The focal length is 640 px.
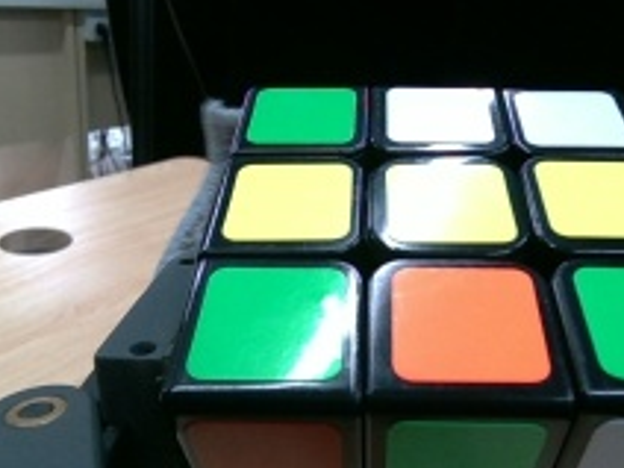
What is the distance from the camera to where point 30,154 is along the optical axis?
2.005m

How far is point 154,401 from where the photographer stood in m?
0.076

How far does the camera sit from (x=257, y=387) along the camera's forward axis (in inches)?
2.64

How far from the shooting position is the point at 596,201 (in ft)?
0.275

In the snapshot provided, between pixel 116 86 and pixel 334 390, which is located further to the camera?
pixel 116 86

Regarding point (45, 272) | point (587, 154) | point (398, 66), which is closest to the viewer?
point (587, 154)

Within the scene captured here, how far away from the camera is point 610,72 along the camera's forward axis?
109.8 cm

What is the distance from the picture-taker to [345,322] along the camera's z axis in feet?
0.237

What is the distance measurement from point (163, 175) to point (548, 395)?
613mm

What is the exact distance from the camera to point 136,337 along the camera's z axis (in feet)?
0.263

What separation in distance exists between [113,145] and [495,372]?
2135 millimetres

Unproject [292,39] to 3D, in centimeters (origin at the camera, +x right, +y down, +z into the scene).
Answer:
(-3.8, -41.8, 142.0)

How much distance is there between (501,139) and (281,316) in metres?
0.046

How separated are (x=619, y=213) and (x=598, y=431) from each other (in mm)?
32

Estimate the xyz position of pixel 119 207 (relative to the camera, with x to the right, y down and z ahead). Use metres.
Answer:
(-0.162, -0.022, 0.559)

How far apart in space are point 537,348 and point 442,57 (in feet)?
4.148

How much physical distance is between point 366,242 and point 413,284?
0.035 ft

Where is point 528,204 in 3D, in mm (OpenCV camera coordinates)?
(29, -4, 85)

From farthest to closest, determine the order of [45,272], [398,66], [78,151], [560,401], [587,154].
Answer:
[78,151]
[398,66]
[45,272]
[587,154]
[560,401]

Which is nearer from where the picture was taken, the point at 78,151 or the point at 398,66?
the point at 398,66

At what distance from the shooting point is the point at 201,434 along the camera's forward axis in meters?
0.070

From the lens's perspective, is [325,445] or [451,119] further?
[451,119]

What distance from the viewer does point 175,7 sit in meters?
1.472
